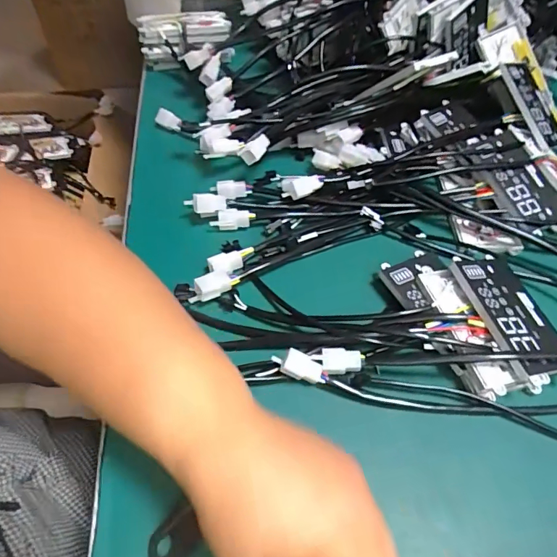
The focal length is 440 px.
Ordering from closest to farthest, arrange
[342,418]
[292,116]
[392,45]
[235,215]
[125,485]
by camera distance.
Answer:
[125,485]
[342,418]
[235,215]
[292,116]
[392,45]

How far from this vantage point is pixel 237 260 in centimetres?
39.2

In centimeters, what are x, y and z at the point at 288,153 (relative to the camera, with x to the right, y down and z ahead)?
(1.1, -14.1, 50.0)

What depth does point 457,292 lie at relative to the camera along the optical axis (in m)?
0.373

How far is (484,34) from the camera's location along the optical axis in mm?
527

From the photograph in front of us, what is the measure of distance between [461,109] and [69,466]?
1.979 ft

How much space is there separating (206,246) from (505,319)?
0.899 ft

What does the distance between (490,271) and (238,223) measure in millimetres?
229

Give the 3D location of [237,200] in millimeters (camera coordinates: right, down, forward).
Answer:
(-42, -78, 438)

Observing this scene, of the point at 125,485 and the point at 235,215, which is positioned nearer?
the point at 125,485

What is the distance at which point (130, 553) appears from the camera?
26.7 centimetres

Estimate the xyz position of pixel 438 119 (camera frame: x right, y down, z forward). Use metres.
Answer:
(0.176, -0.175, 0.490)

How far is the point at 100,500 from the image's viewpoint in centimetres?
28.0

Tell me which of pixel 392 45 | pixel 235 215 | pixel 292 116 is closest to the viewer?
pixel 235 215

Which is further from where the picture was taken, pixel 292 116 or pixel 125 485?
pixel 292 116

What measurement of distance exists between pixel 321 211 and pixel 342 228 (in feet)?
0.095

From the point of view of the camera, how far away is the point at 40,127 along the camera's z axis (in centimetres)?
97.9

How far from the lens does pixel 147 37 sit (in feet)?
1.888

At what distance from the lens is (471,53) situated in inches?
21.10

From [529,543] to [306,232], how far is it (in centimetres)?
29.6

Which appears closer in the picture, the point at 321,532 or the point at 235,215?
the point at 321,532

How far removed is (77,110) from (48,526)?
94.3cm

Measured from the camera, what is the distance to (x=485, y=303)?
1.141ft
